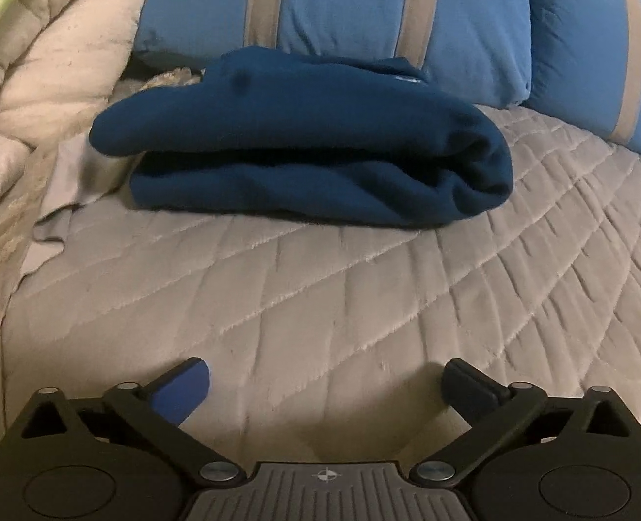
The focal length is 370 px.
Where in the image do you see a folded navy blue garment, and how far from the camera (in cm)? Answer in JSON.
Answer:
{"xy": [309, 147], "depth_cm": 18.8}

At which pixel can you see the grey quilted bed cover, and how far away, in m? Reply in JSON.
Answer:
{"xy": [379, 295], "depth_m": 0.176}

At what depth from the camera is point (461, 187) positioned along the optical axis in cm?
18.9

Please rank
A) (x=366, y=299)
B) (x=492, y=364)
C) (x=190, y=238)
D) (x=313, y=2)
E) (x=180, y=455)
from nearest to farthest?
1. (x=180, y=455)
2. (x=492, y=364)
3. (x=366, y=299)
4. (x=190, y=238)
5. (x=313, y=2)

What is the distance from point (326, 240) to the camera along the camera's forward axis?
205mm

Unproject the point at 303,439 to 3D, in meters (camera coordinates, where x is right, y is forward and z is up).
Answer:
(-0.006, 0.122, -0.065)

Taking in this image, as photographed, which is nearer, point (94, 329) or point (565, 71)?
point (94, 329)

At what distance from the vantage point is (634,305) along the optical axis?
0.17 meters

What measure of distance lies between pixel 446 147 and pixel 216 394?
163mm

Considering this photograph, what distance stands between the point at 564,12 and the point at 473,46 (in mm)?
181

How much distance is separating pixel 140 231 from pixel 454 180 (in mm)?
187

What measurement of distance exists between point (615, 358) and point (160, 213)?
0.28 meters

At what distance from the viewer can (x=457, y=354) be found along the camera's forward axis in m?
0.15

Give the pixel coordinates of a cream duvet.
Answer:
(24, 98)

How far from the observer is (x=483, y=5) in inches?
14.55

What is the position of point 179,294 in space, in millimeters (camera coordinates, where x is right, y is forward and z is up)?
(-70, 171, -16)

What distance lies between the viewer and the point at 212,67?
1.045ft

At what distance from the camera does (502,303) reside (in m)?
0.17

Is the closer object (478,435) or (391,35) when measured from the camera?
(478,435)

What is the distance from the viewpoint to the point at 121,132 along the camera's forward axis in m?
0.17
